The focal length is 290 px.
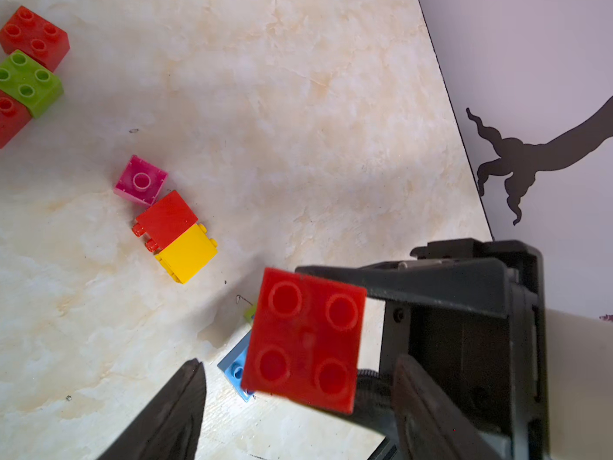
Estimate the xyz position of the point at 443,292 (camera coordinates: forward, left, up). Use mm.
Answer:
(113, -51, -21)

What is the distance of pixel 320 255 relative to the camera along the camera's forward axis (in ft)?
1.200

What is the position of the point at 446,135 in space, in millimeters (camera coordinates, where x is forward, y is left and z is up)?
(563, -266, 171)

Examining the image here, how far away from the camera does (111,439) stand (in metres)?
0.232

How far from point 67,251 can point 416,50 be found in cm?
60.1

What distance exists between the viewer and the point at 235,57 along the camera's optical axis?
323mm

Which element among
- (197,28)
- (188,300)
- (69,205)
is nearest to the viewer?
(69,205)

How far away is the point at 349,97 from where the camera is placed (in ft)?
1.391

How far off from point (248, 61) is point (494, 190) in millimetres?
588

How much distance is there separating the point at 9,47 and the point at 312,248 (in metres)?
0.315

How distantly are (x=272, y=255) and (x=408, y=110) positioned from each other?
0.353 m

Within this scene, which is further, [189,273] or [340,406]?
[189,273]

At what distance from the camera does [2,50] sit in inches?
8.24

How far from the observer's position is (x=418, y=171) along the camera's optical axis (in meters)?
0.499

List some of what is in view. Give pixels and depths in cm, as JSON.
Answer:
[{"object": "red brick", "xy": [304, 338], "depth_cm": 8.5}]

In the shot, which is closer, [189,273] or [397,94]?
[189,273]

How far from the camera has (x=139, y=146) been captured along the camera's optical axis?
10.21 inches

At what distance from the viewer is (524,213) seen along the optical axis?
63.0 centimetres
